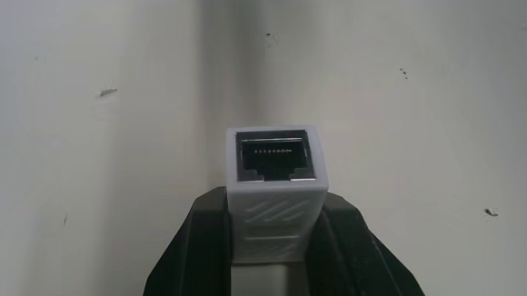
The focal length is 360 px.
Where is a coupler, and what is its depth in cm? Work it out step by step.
Location: (275, 192)
Edge pixels: (227, 196), (326, 192)
Apparent size = √((326 - 227)² + (196 - 192)²) = 99 px
Real size ≈ 2.0 cm
Distance from the camera = focal length × real size / apparent size = 360 × 2.0 / 99 = 7.3 cm
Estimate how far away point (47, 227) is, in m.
0.103
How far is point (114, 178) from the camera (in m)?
0.111
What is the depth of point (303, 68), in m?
0.135
